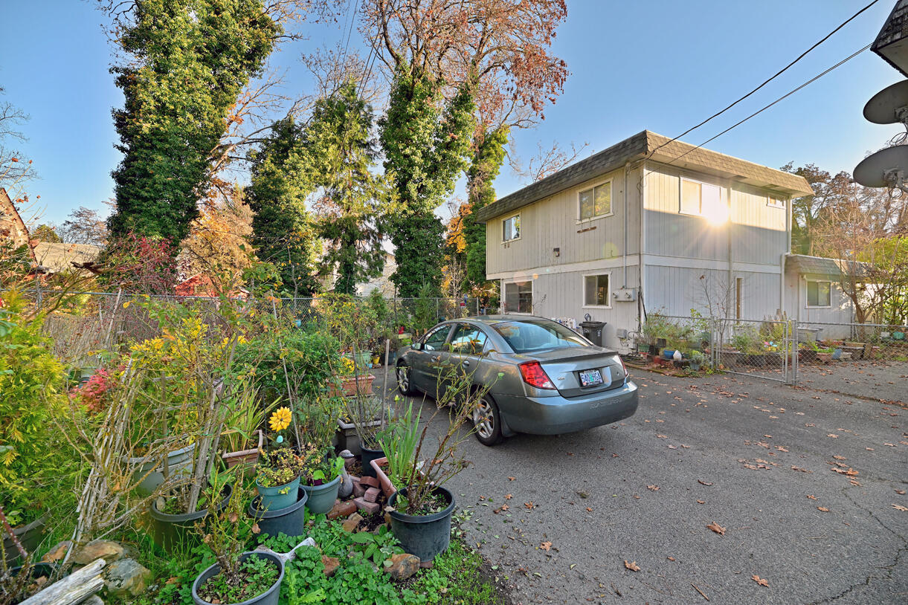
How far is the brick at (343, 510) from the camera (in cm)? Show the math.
Opposite edges: (326, 514), (356, 508)
Actual size ≈ 23.1 cm
Size in the image = √((356 - 326)² + (514 - 508)²) = 31 px
Focal length ≈ 350 px
Depth = focal length × actual size / size in the image = 350 × 23.1 / 31 = 260.8 cm
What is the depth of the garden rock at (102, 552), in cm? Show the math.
Opposite edges: (75, 553), (125, 549)
Actual size ≈ 31.8 cm
Size in the image = √((125 - 75)² + (553 - 549)²) = 50 px
Depth = focal length × actual size / size in the image = 350 × 31.8 / 50 = 222.6 cm
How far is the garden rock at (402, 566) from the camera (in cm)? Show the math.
Opposite edges: (384, 567), (420, 566)
Actual size ≈ 20.1 cm
Size in the image = √((420 - 384)² + (567 - 566)²) = 36 px
Depth = focal length × actual size / size in the image = 350 × 20.1 / 36 = 195.4 cm
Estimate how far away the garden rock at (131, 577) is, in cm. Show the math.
Opposite edges: (105, 577), (151, 577)
Actual size ≈ 24.9 cm
Size in the image = 151 - 105 = 46 px
Depth = focal length × actual size / size in the image = 350 × 24.9 / 46 = 189.5 cm
